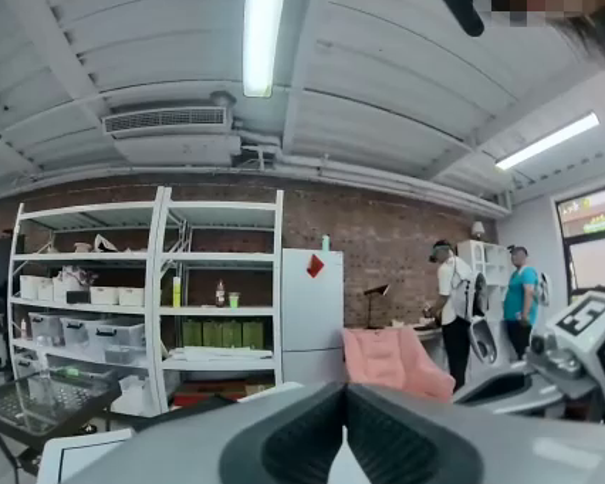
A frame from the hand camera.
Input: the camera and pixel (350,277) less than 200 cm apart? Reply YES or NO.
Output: NO
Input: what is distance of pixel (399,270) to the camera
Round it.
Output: ~265 cm
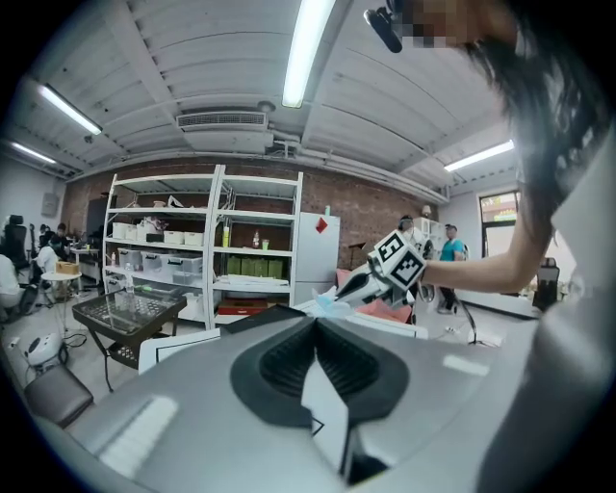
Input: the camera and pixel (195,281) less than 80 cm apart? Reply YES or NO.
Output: NO
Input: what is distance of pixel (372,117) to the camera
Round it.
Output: ~156 cm
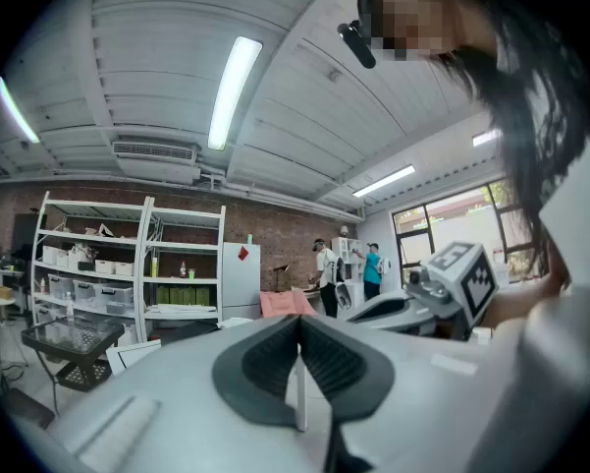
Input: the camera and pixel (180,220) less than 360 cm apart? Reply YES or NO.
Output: YES
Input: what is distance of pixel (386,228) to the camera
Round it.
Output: ~400 cm
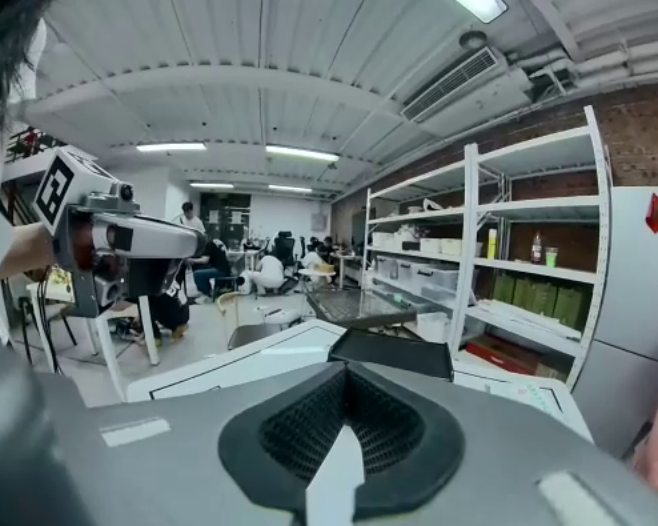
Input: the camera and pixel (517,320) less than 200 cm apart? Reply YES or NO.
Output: YES
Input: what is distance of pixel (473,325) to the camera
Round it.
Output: ~183 cm
